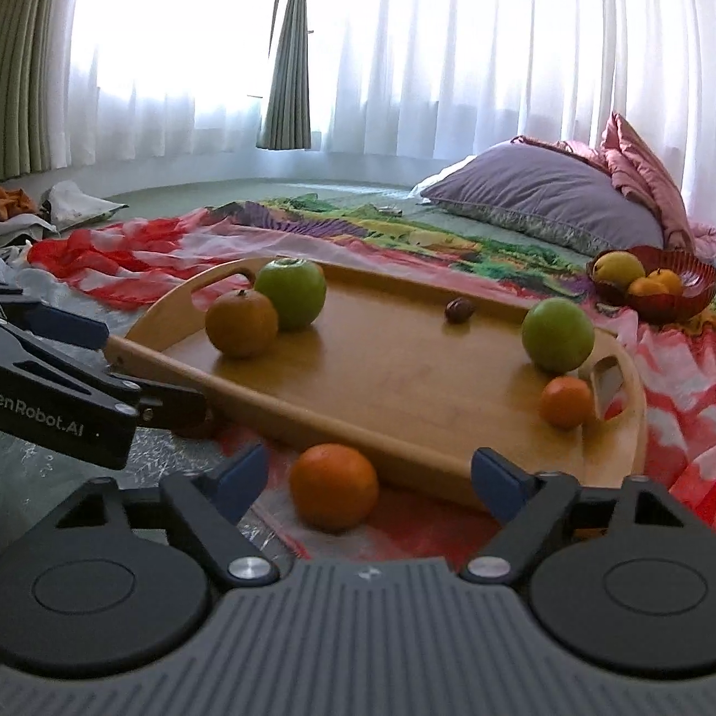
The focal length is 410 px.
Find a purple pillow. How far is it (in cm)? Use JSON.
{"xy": [546, 195], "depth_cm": 88.8}
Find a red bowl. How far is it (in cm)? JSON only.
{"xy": [699, 277], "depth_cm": 46.2}
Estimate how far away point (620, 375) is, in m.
0.258
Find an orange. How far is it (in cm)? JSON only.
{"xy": [335, 486], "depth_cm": 16.7}
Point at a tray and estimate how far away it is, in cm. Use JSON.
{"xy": [390, 381], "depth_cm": 27.3}
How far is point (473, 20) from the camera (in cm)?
126.5
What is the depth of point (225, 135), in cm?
147.6
